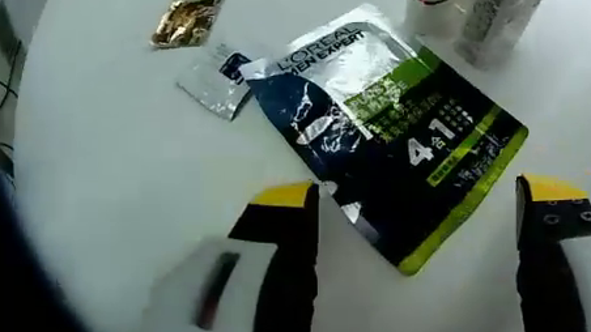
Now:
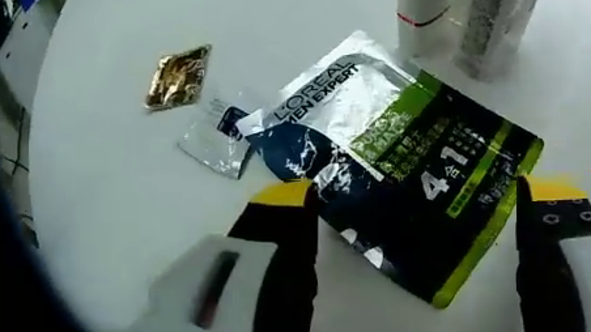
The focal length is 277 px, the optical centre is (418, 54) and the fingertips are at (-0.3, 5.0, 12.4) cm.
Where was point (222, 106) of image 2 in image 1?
[227, 51]
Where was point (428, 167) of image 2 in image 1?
[415, 135]
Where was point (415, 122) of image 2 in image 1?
[410, 91]
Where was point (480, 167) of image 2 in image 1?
[465, 144]
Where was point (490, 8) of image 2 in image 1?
out of view
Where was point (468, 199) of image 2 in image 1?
[449, 171]
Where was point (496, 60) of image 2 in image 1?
[493, 49]
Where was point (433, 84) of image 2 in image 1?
[432, 60]
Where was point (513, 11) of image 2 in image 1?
[517, 2]
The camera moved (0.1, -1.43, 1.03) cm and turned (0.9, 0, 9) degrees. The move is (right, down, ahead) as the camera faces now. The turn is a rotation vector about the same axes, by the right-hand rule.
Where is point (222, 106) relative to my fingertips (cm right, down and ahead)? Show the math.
Match in image 1: (227, 51)
Lens distortion: too large to triangulate
Depth ≈ 16.2 cm
Right of the camera ≈ -14.3 cm
Down from the camera ≈ 3.8 cm
From the fingertips = (right, down, depth) − fingertips = (-14.3, 3.8, 16.2) − (-0.3, 5.0, 12.4) = (-14.0, -1.2, 3.8) cm
Between the fingers? no
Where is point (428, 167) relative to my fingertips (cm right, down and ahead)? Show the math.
Match in image 1: (415, 135)
Lens distortion: too large to triangulate
Depth ≈ 14.5 cm
Right of the camera ≈ 0.6 cm
Down from the camera ≈ 6.3 cm
From the fingertips = (right, down, depth) − fingertips = (0.6, 6.3, 14.5) − (-0.3, 5.0, 12.4) = (0.9, 1.3, 2.1) cm
Between the fingers? no
